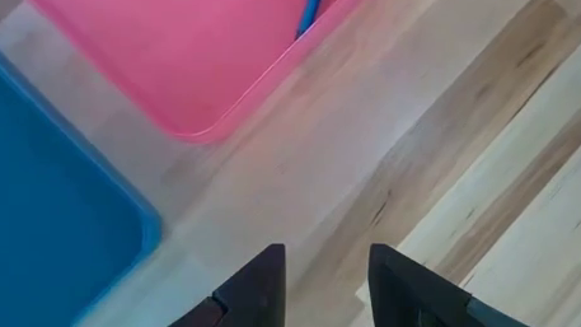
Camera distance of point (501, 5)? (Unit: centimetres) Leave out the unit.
27.0
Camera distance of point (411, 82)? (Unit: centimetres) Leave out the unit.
26.1
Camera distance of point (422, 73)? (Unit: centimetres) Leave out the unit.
26.2
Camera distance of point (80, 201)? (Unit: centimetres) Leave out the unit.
24.1
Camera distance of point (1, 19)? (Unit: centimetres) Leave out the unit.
25.3
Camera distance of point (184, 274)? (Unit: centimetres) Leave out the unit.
24.0
